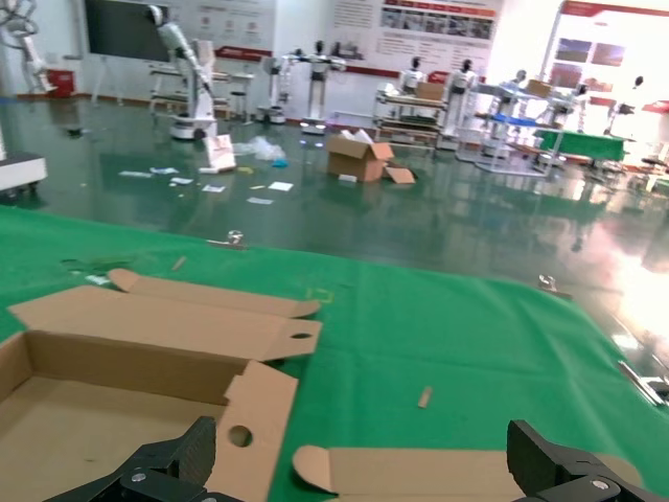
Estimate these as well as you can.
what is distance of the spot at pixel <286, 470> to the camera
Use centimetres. Its depth is about 35.3 cm.
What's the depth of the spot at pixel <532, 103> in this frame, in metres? It's about 5.154 m away.
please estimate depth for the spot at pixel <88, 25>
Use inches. Depth: 218.7 in.
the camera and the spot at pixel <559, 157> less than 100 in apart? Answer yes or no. No
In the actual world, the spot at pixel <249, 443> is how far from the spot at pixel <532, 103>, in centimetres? They're about 584.4 cm apart.
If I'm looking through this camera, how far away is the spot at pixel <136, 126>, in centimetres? 512.7 cm or so.
